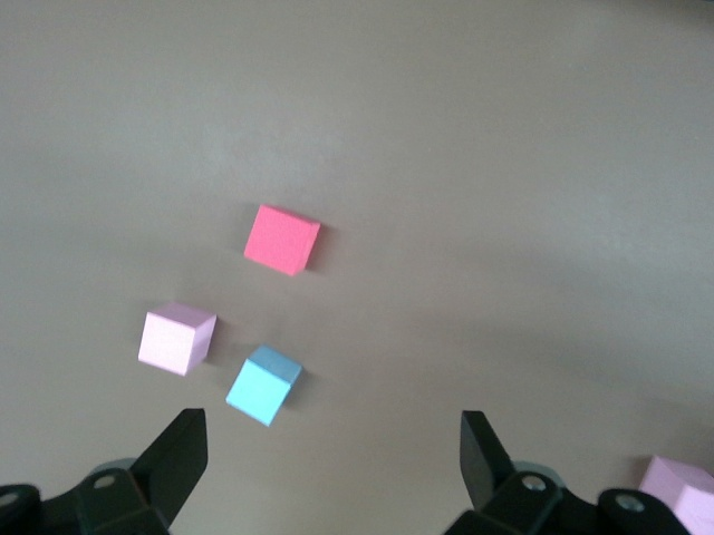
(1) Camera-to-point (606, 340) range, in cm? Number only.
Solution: 51.8
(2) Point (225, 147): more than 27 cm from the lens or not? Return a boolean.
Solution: True
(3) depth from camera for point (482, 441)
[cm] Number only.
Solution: 12.6
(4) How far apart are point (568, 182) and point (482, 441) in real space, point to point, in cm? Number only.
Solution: 44.7
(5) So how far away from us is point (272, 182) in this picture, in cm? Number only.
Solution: 52.3
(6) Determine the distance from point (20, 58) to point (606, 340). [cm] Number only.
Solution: 79.1
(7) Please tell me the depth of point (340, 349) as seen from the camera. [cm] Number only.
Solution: 54.8
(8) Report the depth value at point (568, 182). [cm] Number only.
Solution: 49.4
